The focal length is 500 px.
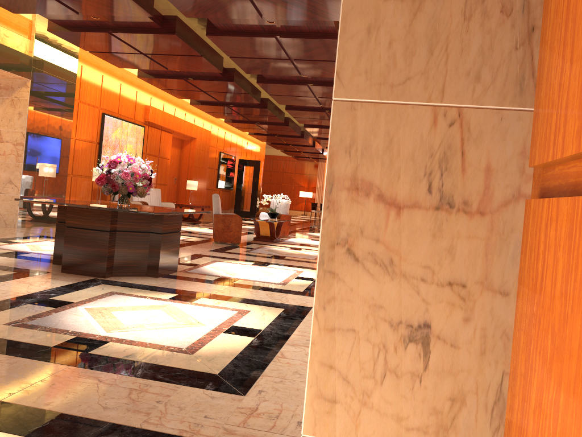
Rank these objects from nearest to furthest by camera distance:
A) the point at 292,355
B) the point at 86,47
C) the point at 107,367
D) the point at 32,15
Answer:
1. the point at 107,367
2. the point at 292,355
3. the point at 86,47
4. the point at 32,15

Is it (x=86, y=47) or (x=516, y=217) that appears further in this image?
(x=86, y=47)

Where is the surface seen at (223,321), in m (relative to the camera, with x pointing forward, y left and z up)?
(3.97, 0.53, -0.97)

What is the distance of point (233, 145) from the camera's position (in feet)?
70.2

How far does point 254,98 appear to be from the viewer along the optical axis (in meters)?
12.0

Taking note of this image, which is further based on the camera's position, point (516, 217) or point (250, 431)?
point (250, 431)

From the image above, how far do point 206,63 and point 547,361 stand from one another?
29.5ft

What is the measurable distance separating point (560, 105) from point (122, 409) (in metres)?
2.22

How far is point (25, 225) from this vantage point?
9487mm

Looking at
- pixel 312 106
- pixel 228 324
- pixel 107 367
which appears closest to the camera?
pixel 107 367

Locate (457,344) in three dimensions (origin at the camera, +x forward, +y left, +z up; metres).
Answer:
(0.84, -0.28, -0.24)

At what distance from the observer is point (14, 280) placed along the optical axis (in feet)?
15.6

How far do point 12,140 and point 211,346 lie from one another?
7.88 metres

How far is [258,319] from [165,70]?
297 inches

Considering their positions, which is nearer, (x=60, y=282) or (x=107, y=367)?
(x=107, y=367)

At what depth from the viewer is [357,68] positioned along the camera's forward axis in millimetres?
884

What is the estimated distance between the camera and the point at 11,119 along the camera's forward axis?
9.34 m

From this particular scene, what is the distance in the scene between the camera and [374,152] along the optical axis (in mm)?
875

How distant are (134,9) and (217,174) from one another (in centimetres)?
1330

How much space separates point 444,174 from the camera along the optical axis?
2.80 feet

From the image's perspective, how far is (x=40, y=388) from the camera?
2402 mm

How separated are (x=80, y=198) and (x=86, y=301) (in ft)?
25.0

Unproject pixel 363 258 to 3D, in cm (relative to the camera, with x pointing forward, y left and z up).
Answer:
(88, -13, -10)
